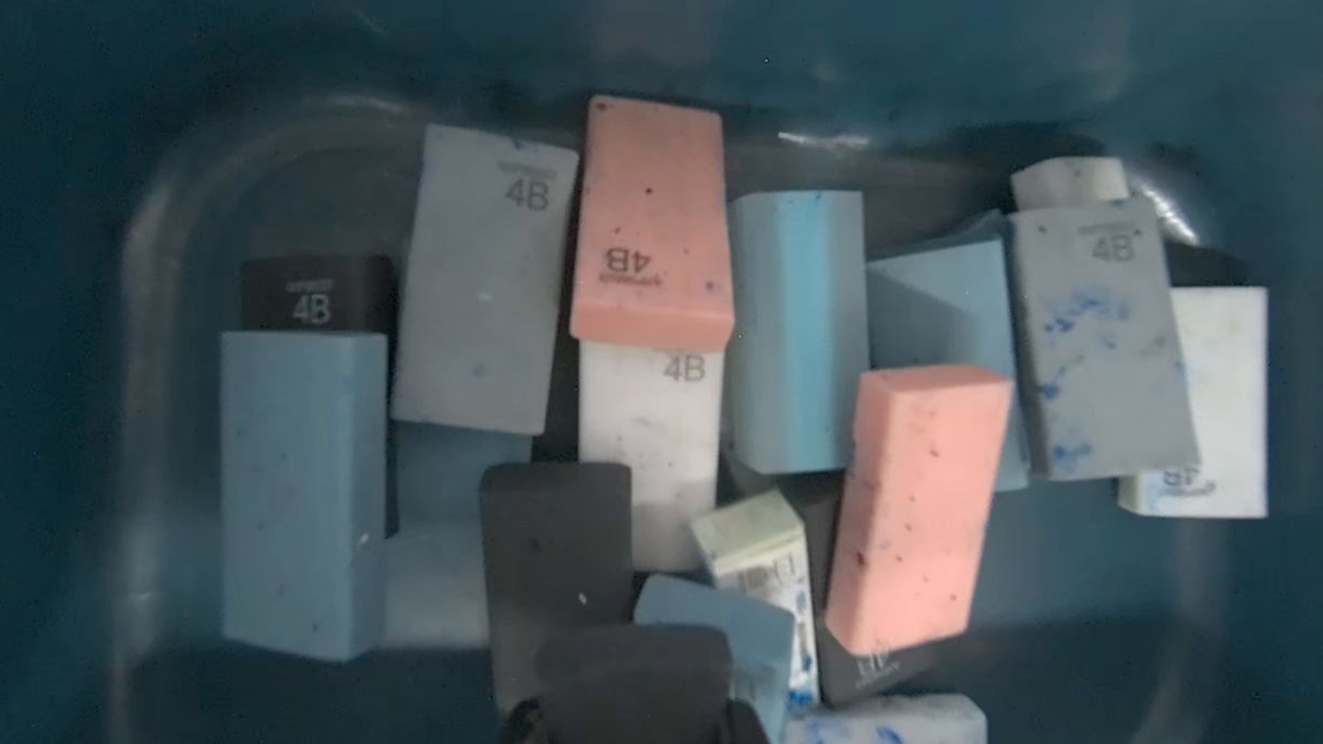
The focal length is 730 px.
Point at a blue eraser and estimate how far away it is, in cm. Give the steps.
Position in the image: (305, 382)
Edges: (300, 655), (304, 331)
Size in the image = sqrt((304 - 300)^2 + (655 - 331)^2) = 324 px
Physical size ≈ 4.5 cm
Depth = focal length * physical size / size in the image = 730 * 4.5 / 324 = 10.1 cm
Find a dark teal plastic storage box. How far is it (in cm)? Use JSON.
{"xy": [101, 6], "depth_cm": 9.1}
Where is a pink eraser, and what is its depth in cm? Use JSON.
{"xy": [930, 415], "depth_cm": 11.4}
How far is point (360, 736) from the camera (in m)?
0.135
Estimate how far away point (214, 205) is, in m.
0.125
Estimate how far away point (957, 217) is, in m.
0.151
